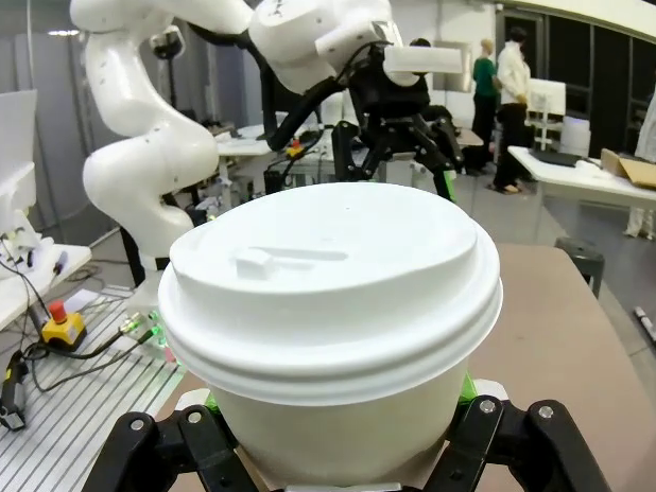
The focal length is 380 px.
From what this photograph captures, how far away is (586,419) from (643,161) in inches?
61.86

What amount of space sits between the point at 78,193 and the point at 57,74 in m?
1.159

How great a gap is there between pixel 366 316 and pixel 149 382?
2.236 feet

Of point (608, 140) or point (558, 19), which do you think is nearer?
point (558, 19)

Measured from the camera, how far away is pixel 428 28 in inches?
202.99

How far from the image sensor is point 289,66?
46.5 cm

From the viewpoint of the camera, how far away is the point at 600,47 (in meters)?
4.542

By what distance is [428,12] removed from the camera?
503.5 cm

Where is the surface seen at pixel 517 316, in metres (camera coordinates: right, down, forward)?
(0.284, 0.105, 0.527)

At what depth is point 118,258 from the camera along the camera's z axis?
2.784 m

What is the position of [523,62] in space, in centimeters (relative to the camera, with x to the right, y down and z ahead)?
(201.4, -190.8, 332.6)

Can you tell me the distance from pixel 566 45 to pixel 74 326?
22.338ft

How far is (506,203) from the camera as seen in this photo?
349.1 cm

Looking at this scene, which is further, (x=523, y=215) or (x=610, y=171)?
(x=523, y=215)

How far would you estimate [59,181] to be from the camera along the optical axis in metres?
2.886

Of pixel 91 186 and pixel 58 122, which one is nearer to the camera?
pixel 91 186

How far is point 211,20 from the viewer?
521mm
